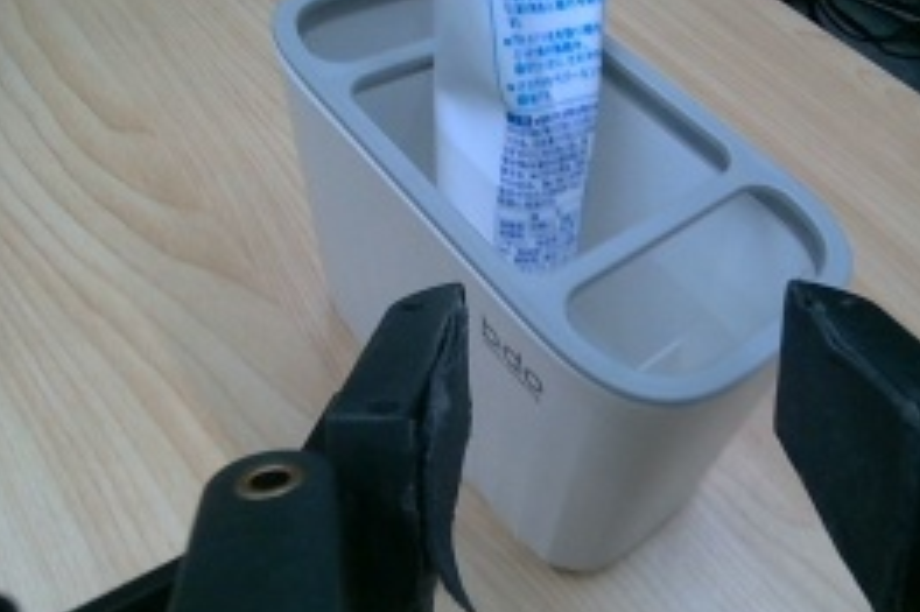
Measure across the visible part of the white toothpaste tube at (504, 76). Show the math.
Real size ≈ 3.9 cm
Edge pixels: (434, 74), (598, 81)
Size in pixels = sqrt((598 - 434)^2 + (81 - 74)^2) = 164 px
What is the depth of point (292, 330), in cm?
26.7
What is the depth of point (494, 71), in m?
0.173
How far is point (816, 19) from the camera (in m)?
1.668
